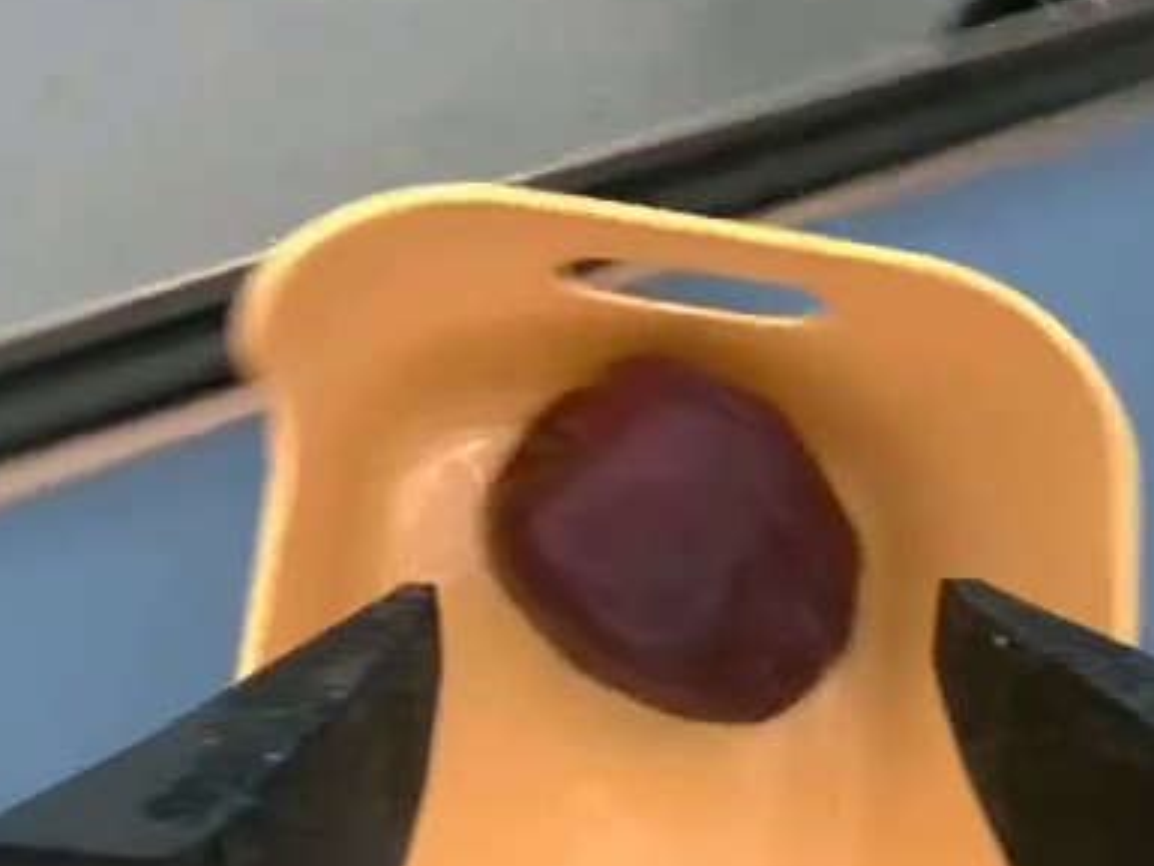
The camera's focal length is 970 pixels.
What's the z-distance of the dark red fruit from the camera? 17.4 cm, roughly.
From this photo, how wide is the dark red fruit? My estimate is 6.0 cm.
